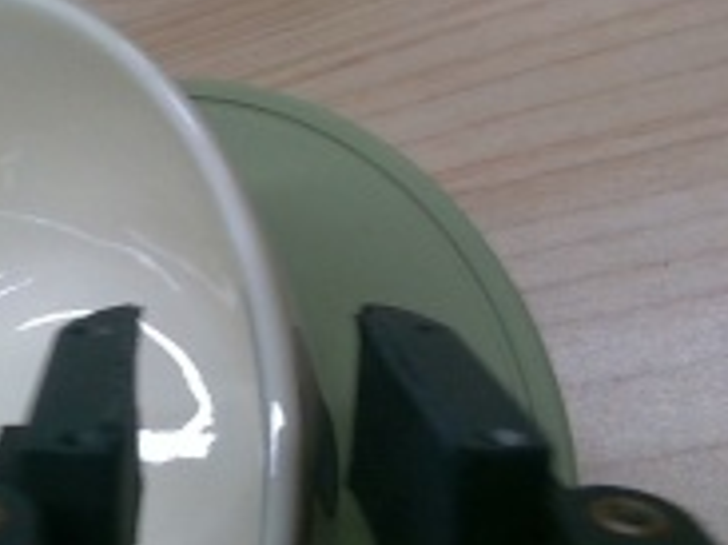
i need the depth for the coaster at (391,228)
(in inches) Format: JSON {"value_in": 5.6}
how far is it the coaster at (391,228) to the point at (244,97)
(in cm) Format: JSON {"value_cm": 3.9}
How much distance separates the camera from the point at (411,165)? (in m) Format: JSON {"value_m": 0.146}
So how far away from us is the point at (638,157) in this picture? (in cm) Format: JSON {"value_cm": 14.0}
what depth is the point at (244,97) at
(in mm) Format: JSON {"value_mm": 158}
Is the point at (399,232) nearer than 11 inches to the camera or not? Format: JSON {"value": true}
